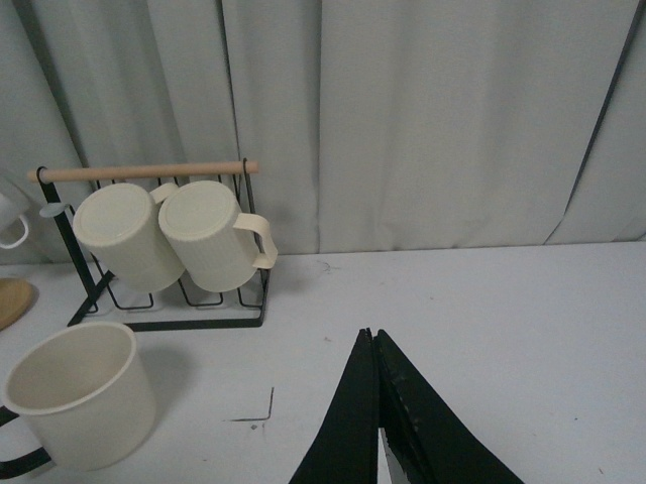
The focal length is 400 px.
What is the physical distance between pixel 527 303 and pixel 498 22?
12.71 inches

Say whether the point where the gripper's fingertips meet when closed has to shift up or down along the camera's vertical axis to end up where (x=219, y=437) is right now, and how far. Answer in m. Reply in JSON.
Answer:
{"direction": "down", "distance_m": 0.146}

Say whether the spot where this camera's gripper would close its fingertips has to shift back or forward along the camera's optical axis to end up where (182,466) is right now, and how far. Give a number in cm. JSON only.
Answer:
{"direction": "forward", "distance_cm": 23.1}

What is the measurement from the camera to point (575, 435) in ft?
1.132

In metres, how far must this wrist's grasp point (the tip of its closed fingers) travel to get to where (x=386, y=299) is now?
0.418

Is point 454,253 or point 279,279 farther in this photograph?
point 454,253

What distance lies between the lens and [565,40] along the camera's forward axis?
42.3 cm

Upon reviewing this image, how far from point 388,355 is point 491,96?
0.459 meters

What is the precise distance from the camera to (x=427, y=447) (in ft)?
0.205

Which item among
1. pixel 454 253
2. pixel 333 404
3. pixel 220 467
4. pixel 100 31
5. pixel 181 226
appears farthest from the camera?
pixel 454 253

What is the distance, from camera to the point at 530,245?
607 mm

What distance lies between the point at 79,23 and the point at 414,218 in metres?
0.444

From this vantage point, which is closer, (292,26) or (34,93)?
(292,26)

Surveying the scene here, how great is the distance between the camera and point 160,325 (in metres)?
0.471

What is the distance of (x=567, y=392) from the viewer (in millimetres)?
383

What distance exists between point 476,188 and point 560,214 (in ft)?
0.449

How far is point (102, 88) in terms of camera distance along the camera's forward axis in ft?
1.399

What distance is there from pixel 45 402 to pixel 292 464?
0.680ft

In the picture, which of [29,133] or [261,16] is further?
[29,133]

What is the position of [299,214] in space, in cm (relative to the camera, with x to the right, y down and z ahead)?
(-3.4, -4.5, 55.8)

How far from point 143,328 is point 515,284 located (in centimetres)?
47.1

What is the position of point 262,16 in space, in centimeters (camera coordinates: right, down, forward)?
(-6.1, -23.2, 40.1)

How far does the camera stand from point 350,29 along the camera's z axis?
0.410 m

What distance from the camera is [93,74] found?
0.418 metres

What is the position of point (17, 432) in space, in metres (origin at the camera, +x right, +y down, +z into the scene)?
(-0.278, 0.169, 0.363)

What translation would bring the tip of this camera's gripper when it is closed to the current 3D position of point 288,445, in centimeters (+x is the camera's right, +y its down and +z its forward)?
(-3.8, 14.9, 24.5)

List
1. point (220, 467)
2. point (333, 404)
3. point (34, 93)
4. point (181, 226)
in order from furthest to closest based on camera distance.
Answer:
point (34, 93) → point (181, 226) → point (220, 467) → point (333, 404)
